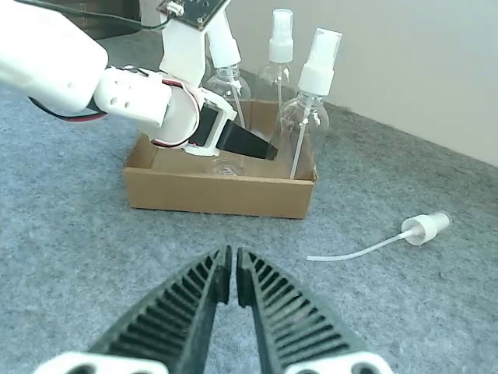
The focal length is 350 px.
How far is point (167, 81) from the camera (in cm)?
23.7
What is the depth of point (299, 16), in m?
0.480
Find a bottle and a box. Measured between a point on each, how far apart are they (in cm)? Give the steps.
Bottle: pixel (303, 125), depth ≈ 26.6 cm
Box: pixel (166, 179), depth ≈ 27.6 cm
Offset in the image plane ≈ 11.4 cm
Depth offset = 27.6 - 26.6 = 1.0 cm
Distance = sqrt(offset in the image plane^2 + depth offset^2) = sqrt(11.4^2 + 1.0^2) = 11.4 cm
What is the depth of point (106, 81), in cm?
19.5
